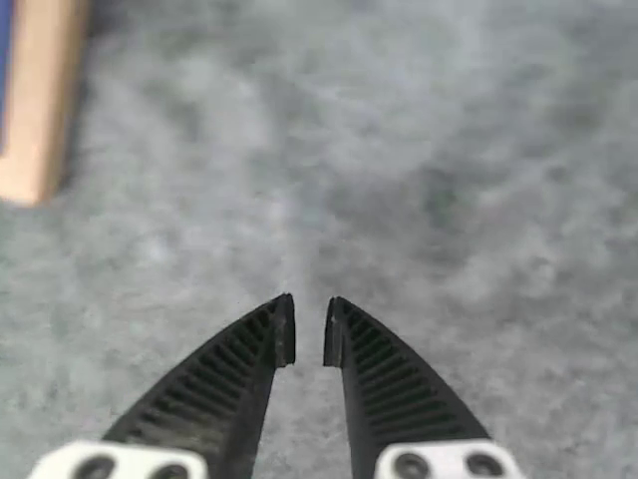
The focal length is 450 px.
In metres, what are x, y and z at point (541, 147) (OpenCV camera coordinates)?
(0.056, -0.024, 0.118)

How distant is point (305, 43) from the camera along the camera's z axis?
108mm

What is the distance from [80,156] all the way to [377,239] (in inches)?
3.21

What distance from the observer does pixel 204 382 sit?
0.092 meters

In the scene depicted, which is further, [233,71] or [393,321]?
[393,321]

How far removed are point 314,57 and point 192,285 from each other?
0.071 meters

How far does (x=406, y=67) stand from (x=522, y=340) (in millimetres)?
88

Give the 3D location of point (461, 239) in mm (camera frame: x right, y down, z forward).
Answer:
(37, 0, 126)

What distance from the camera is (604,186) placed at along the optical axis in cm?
12.2

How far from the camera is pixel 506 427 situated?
0.150m

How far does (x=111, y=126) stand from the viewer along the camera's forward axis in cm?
11.4

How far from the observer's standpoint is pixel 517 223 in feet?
0.410

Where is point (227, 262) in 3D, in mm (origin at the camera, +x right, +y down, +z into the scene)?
(-29, 7, 128)

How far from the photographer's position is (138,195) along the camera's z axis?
121mm

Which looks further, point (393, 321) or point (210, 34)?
point (393, 321)

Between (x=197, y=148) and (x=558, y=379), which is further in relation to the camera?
(x=558, y=379)

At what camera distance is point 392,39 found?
109 mm

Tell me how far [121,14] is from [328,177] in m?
0.062

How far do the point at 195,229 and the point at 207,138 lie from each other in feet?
0.083

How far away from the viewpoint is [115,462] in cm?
7.1

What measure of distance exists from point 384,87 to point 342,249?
45mm
